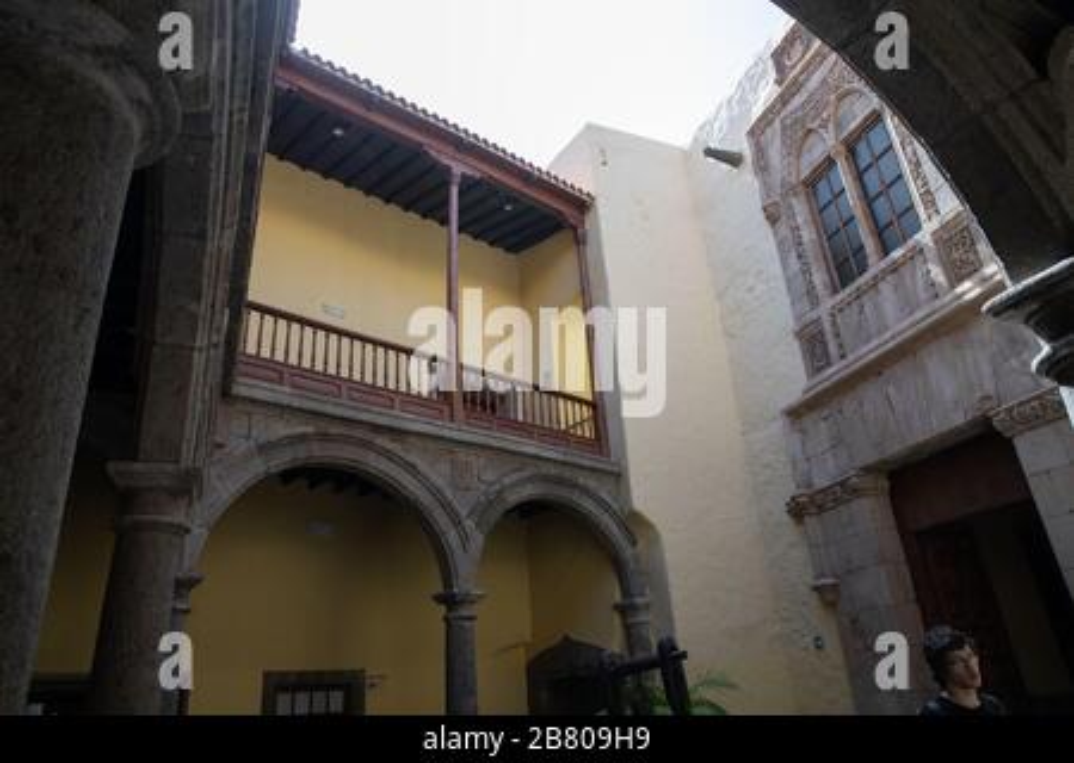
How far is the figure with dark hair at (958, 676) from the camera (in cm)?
246.3
